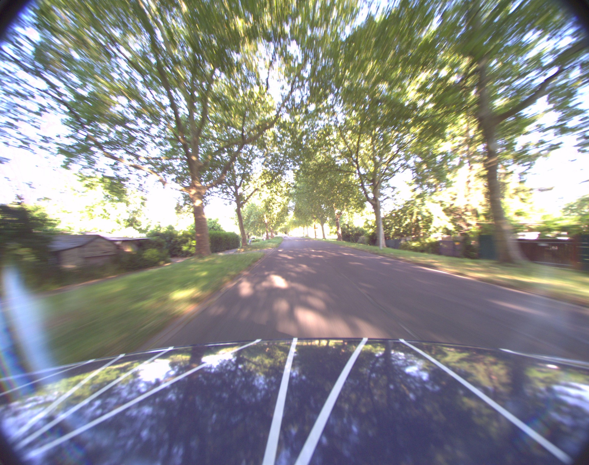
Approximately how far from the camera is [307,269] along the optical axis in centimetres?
964

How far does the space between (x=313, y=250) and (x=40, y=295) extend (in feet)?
55.2

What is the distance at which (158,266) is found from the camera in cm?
1564

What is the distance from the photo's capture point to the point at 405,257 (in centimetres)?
1165

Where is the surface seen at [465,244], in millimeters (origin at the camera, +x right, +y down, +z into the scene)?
(13965, 766, 17008)

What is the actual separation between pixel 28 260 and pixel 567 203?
78.6 metres

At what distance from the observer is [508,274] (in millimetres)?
6695

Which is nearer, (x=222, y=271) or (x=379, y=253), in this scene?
(x=222, y=271)

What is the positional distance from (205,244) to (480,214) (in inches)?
871

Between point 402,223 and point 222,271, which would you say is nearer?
point 222,271

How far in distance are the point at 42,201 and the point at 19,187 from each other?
96 centimetres

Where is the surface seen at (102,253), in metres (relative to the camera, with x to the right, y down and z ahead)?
(-11.27, 1.07, 12.07)

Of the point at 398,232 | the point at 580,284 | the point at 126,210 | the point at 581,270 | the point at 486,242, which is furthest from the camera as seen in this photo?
the point at 126,210

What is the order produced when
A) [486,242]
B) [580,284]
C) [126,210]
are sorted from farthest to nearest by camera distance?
[126,210]
[486,242]
[580,284]

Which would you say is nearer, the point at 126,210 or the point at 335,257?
the point at 335,257

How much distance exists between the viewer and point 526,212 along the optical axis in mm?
15625

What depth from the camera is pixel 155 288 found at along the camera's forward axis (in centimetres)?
597

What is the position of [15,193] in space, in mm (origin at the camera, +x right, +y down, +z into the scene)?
(-11954, -1757, 8830)

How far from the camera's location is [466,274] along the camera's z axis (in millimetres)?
7096

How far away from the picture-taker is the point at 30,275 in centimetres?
843

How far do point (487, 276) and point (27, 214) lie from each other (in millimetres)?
18547

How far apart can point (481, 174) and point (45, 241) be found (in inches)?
848

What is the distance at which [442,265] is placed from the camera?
345 inches
